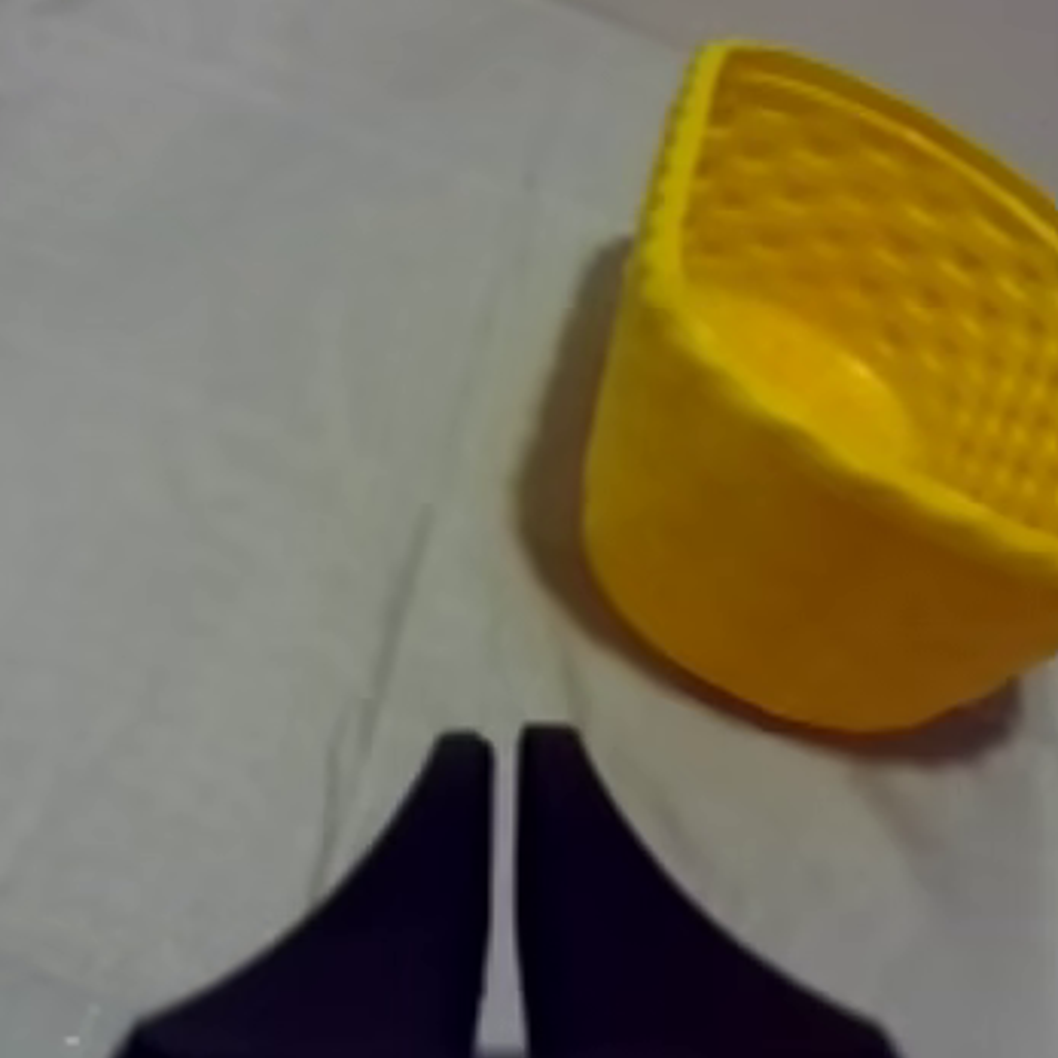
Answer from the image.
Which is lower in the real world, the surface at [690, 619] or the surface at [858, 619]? The surface at [690, 619].
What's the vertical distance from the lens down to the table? 0.252 m.
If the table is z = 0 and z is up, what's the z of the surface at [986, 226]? 0.081 m.
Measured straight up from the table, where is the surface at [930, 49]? 0.064 m.
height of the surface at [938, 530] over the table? 0.100 m.
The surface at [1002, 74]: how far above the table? 0.072 m.
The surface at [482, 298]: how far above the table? 0.000 m.
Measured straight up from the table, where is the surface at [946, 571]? 0.089 m.
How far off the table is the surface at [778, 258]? 0.031 m.
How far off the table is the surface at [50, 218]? 0.000 m.
